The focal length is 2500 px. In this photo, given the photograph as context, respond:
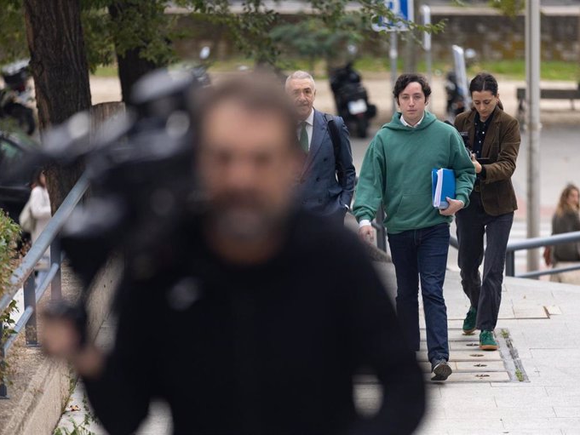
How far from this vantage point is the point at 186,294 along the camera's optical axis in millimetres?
5078

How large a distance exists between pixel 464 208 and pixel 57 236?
3180mm

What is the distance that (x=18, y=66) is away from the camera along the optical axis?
46.1m

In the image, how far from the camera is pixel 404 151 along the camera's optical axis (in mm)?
13344

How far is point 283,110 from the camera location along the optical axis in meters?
4.76

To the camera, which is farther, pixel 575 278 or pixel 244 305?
pixel 575 278

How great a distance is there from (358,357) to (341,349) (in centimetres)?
4

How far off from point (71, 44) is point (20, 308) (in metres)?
3.25

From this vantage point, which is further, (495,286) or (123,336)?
(495,286)

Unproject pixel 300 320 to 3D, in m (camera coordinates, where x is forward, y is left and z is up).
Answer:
(5.04, -0.02, -0.21)

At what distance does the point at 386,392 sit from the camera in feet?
16.8

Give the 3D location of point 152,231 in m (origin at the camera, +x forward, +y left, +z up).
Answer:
(4.96, 0.27, -0.03)

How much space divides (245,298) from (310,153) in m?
8.63

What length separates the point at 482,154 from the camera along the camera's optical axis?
14.6m

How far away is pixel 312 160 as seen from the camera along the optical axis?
13586 millimetres

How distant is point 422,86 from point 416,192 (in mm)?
567

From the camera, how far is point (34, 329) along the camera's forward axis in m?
12.4

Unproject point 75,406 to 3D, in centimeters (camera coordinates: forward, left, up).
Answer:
(1274, 109, -96)

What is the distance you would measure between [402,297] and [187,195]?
8.84 metres

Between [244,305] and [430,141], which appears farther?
[430,141]

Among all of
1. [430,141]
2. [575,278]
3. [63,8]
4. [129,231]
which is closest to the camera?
[129,231]

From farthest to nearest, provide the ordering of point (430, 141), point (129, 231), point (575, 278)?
point (575, 278)
point (430, 141)
point (129, 231)

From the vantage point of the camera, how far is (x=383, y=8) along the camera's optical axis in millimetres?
18657
